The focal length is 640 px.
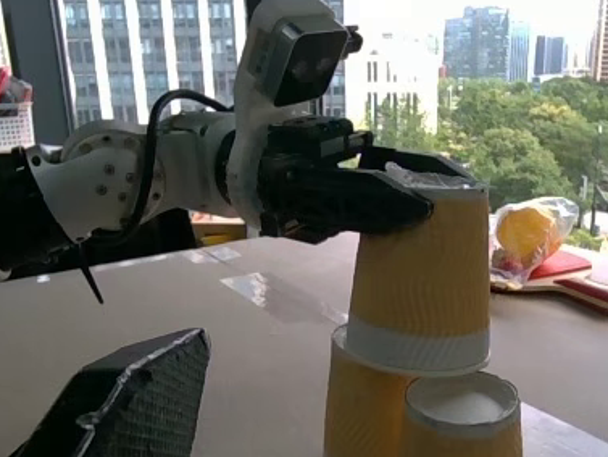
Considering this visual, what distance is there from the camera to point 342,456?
0.337 metres

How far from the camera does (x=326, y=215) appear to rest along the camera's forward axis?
0.959 feet

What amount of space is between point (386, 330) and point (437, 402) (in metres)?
0.041

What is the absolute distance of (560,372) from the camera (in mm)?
453

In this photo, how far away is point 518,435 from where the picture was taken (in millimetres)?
265

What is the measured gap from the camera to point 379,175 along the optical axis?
28.1cm

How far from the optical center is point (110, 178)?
1.233 feet

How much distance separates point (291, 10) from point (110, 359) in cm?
26.1

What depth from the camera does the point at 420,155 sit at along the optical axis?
33.8 cm

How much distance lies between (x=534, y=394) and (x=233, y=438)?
20.5cm

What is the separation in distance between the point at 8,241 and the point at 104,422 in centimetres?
32.8

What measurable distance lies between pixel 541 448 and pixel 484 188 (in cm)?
17.5

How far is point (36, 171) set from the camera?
36.9 centimetres

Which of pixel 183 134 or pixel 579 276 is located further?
pixel 579 276

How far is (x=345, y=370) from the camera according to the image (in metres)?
0.332

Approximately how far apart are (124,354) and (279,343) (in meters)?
0.460

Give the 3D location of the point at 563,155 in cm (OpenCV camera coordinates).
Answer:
(44.4, -12.3, 107.1)

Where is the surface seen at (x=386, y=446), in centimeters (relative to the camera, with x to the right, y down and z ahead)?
(4.2, 11.3, 32.3)

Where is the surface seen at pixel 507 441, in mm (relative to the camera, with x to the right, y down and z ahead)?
(86, 90, 259)
